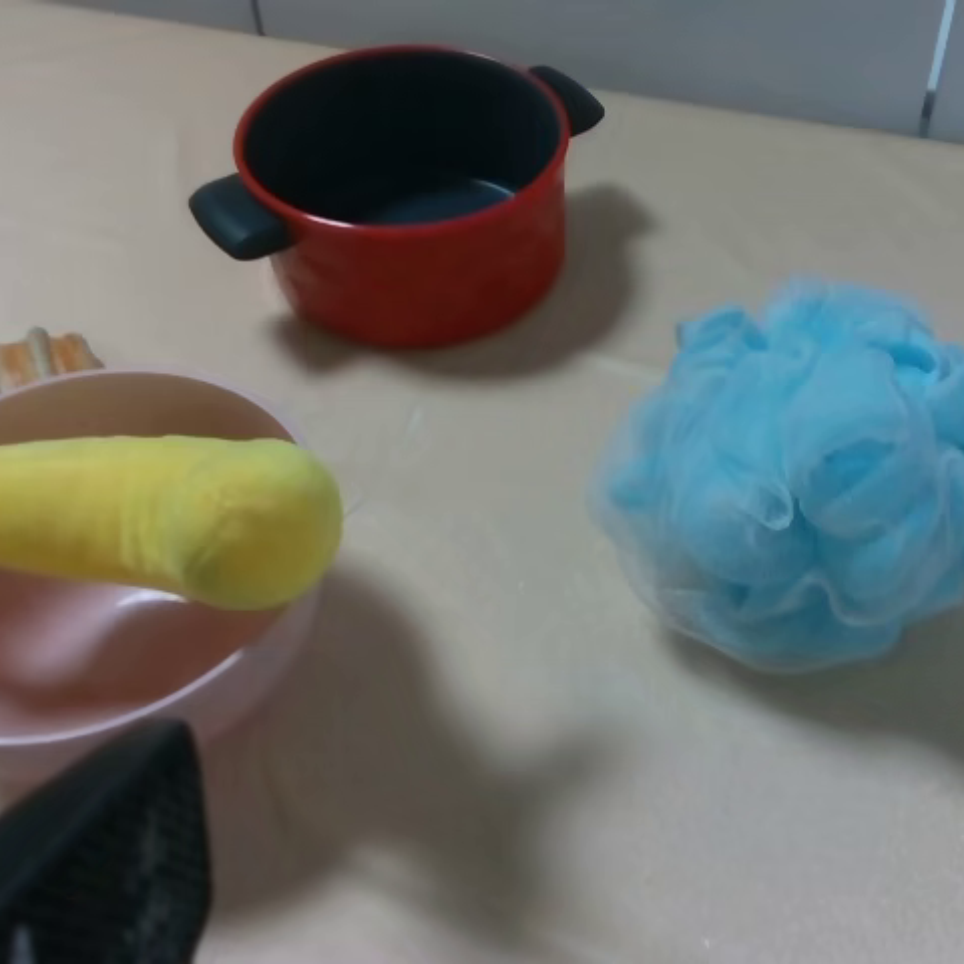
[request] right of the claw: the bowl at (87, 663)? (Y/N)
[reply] N
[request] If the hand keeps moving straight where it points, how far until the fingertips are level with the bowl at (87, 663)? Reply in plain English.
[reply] Measured along the approach axis, the fingertips are short of the bowl at (87, 663) by 28.2 cm.
